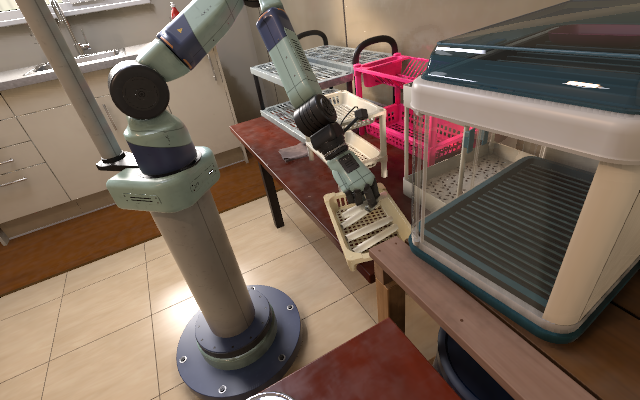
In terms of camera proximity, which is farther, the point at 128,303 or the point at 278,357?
the point at 128,303

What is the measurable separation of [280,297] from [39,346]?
1.053 metres

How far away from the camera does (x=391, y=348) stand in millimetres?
556

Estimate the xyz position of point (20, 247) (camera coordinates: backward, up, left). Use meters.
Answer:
(-2.078, -0.297, 1.870)

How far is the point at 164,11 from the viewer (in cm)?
243.9

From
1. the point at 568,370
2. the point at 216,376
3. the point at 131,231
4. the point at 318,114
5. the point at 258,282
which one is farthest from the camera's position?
the point at 131,231

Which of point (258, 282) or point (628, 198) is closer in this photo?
point (628, 198)

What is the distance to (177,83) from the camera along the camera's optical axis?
2166mm

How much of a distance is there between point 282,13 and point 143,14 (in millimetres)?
2216

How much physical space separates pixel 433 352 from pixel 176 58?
3.906 feet

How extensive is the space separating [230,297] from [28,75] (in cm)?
180.9

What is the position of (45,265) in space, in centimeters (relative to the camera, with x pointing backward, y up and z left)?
(-188.9, -37.2, 155.8)

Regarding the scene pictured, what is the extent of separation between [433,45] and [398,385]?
1.057 m

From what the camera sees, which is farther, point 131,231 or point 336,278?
point 131,231

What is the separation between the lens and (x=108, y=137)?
34.73 inches

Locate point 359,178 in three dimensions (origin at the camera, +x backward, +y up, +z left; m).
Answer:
(-0.718, 0.046, -0.085)

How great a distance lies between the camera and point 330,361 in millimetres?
551

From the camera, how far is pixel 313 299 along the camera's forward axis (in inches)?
56.30

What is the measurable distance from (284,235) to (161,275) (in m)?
0.652

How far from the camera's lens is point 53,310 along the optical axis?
1.586 meters

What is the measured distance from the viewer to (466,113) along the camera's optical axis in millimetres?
388

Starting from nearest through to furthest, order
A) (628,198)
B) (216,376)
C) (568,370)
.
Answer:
(628,198), (568,370), (216,376)

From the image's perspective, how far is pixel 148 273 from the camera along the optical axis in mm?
1713
